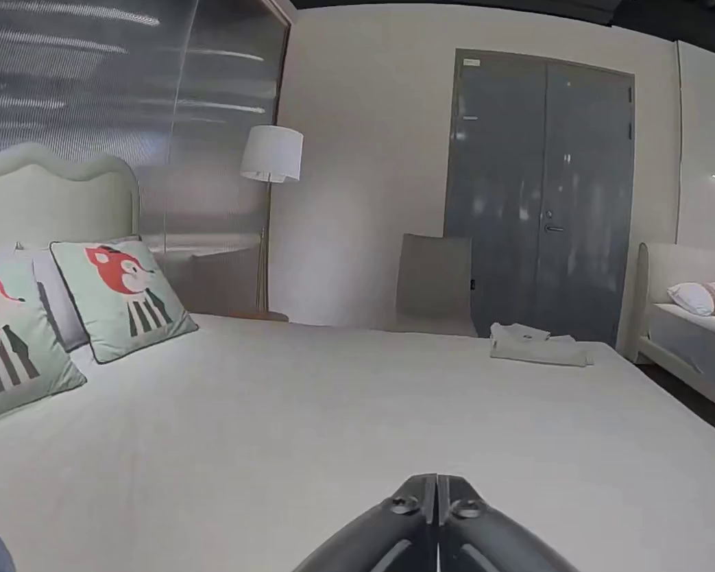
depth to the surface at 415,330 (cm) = 179
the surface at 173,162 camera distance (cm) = 195
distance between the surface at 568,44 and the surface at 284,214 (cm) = 262
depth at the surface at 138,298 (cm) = 112
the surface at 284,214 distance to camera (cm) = 301
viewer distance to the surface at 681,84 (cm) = 215
